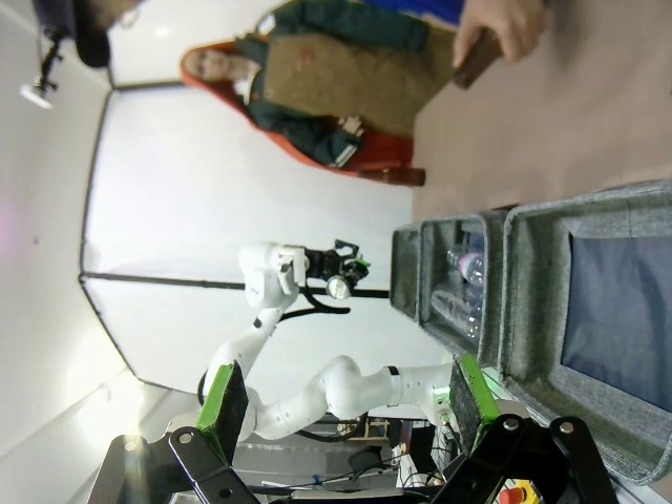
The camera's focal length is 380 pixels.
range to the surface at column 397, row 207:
5.0 ft
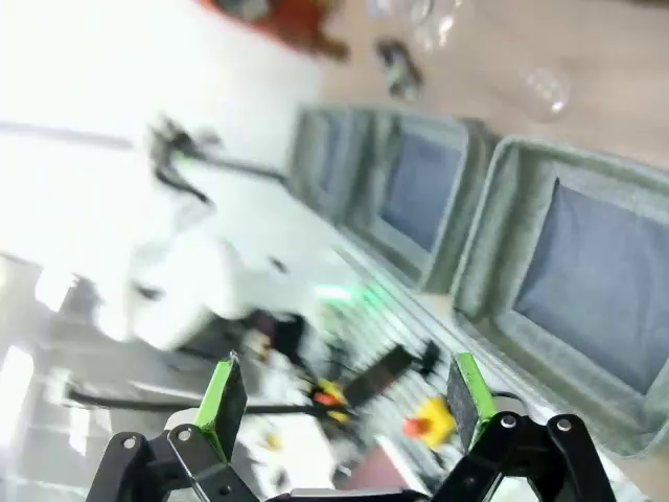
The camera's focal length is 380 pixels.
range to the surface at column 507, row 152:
1.2 ft
